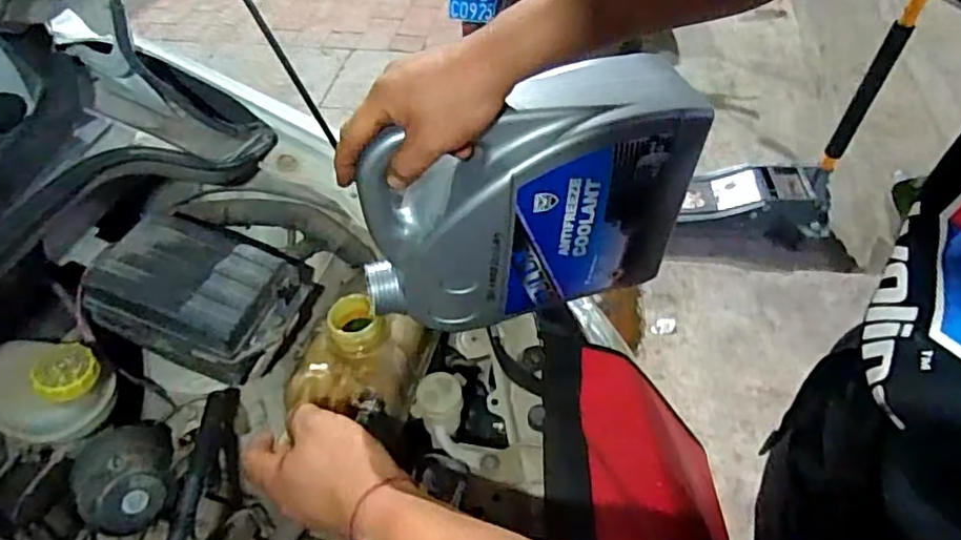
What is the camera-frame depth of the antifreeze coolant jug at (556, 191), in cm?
51.7
